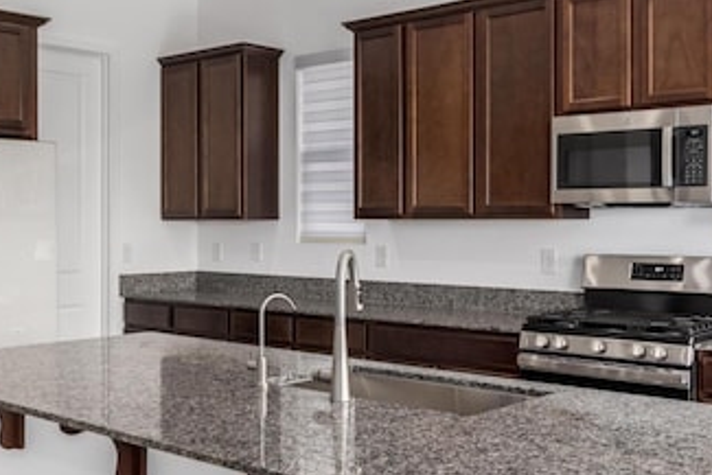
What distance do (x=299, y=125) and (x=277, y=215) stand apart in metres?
0.55

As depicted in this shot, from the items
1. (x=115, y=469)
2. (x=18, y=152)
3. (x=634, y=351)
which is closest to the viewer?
(x=115, y=469)

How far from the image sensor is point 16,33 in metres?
4.87

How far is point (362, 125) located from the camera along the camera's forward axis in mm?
4842

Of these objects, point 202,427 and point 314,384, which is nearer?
point 202,427

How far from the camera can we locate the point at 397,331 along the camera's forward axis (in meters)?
4.46

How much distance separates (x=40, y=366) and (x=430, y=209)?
220cm

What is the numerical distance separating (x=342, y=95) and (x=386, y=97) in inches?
28.8

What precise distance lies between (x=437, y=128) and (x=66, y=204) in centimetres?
246

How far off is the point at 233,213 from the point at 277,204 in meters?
0.28

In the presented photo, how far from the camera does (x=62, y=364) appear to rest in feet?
9.74

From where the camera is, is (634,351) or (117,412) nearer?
(117,412)

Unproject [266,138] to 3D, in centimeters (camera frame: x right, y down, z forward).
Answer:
(-54, -59, 568)

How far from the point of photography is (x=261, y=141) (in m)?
5.66

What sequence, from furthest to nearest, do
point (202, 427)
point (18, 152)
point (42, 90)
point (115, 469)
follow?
point (42, 90) → point (18, 152) → point (115, 469) → point (202, 427)

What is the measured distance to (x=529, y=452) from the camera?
1890mm

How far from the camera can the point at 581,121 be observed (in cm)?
399

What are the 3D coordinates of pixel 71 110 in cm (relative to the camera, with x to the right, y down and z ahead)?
(-173, -77, 574)

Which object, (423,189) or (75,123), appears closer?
(423,189)

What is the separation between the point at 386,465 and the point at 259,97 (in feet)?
13.4

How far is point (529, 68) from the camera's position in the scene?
4.20 meters

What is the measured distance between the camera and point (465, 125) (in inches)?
175

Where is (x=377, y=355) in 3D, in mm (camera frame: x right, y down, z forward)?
(104, 563, 4543)
